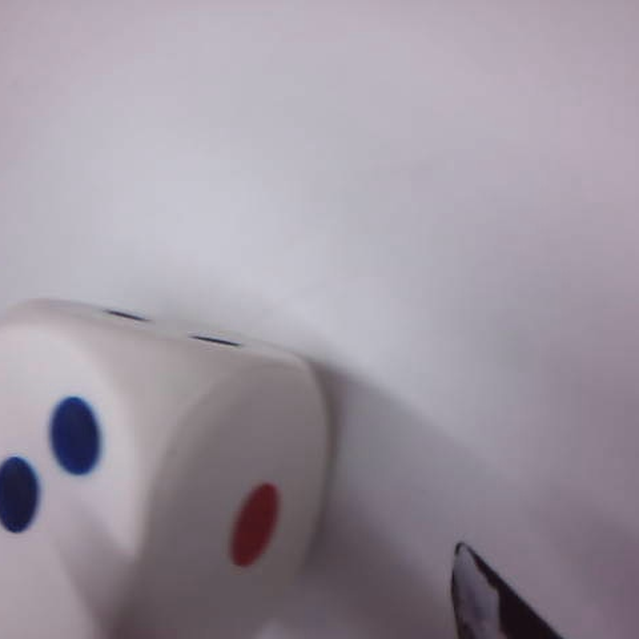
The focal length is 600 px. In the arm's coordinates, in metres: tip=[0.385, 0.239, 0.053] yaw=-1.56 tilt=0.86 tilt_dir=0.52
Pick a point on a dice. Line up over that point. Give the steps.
Dice: at (131, 466)
Where the gripper would land: (403, 497)
Gap right in the picture: about -0.027 m
Gap up in the picture: about 0.012 m
Picture right, in the arm's axes = (cos(yaw), sin(yaw)) = (cos(-1.56), sin(-1.56)) = (0.011, -1.000)
Picture up, in the arm's axes = (-sin(yaw), cos(yaw)) = (1.000, 0.011)
Move = gap right * picture right + gap up * picture up = -0.027 * (0.011, -1.000) + 0.012 * (1.000, 0.011) = (0.012, 0.027) m
Target = tip + move = (0.385, 0.239) + (0.012, 0.027) = (0.397, 0.266) m
Length of the move = sqrt(0.012^2 + 0.027^2) = 0.030 m
Lined up to begin with (within 0.02 m)? 0.030 >= 0.02, so no
